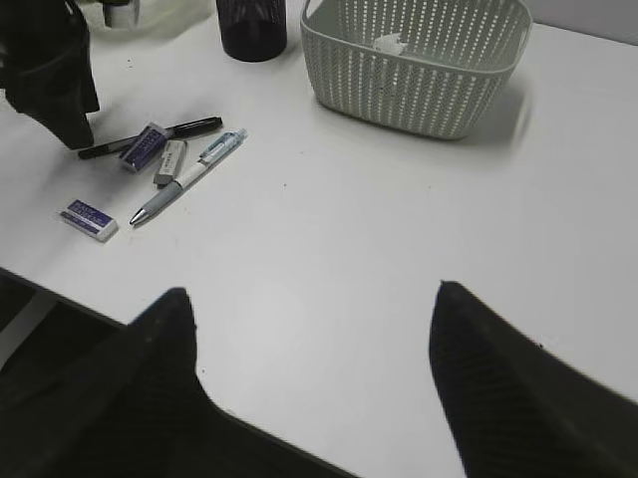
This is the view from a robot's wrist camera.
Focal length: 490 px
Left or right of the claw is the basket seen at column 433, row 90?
right
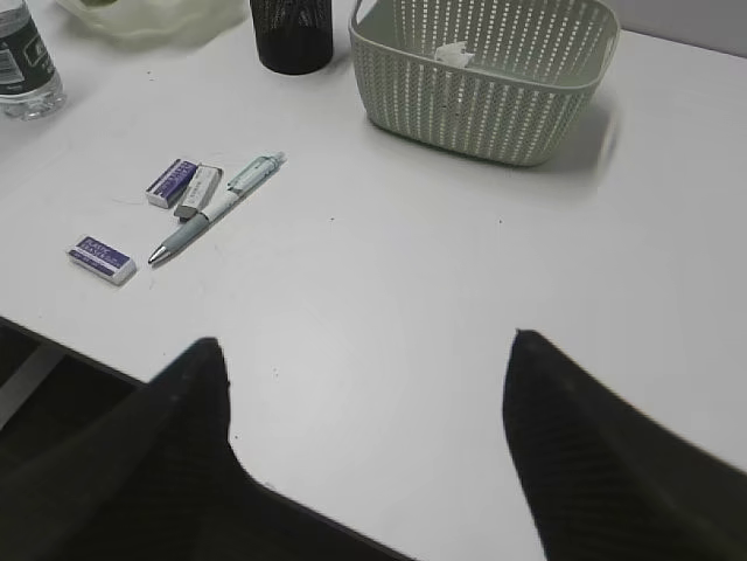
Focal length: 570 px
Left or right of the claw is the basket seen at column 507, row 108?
right
